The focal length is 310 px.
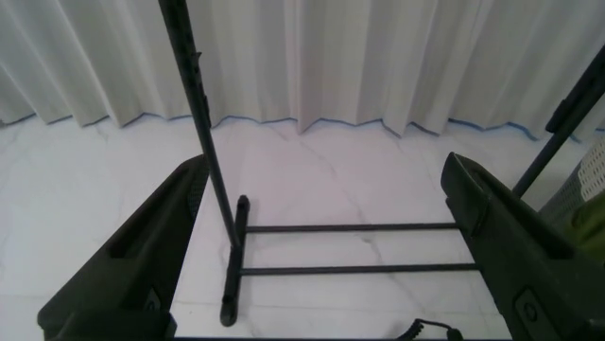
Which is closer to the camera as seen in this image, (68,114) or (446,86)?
(446,86)

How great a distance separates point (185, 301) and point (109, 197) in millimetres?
515

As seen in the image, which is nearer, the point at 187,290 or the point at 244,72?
the point at 187,290

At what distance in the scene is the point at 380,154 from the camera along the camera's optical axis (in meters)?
1.24

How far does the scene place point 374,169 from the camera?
3.883 ft

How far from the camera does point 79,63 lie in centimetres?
118.3

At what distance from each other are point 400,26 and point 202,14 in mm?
702

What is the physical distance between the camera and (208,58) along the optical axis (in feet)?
3.88

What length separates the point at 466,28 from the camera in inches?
40.69

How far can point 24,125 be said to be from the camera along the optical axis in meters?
1.35

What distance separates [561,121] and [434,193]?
20.49 inches

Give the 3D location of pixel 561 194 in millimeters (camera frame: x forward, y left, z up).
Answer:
(722, -624, -54)

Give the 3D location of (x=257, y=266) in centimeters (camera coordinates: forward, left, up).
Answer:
(89.4, 12.5, -27.8)

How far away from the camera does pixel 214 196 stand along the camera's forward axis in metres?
1.08

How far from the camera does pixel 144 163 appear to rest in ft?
3.91

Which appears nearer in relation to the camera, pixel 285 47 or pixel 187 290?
pixel 187 290

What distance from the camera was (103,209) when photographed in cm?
103.4

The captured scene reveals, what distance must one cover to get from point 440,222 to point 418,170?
24.0cm

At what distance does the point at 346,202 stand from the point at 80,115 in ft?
3.89

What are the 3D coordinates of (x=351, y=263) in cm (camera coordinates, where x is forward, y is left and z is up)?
(90.3, -15.0, -27.2)

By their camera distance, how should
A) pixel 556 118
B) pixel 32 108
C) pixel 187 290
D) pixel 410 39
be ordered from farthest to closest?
1. pixel 32 108
2. pixel 410 39
3. pixel 187 290
4. pixel 556 118

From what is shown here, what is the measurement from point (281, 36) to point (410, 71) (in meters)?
0.50

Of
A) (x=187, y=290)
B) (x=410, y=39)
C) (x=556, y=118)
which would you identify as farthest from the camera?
(x=410, y=39)
